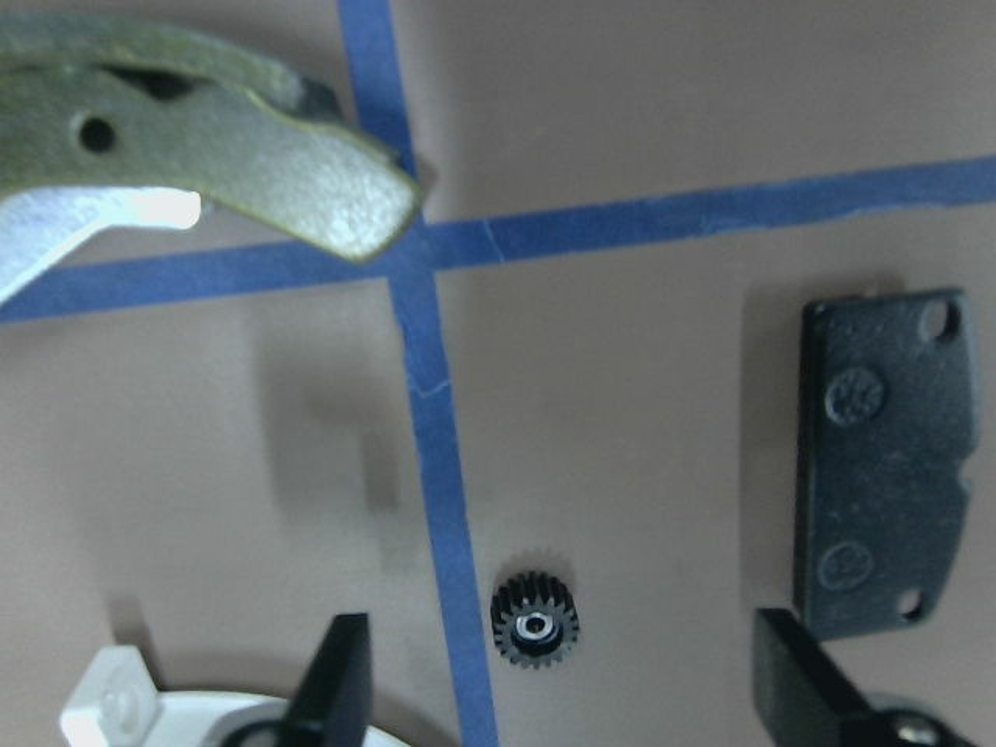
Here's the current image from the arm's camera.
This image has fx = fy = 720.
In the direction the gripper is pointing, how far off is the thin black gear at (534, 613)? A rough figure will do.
2 centimeters
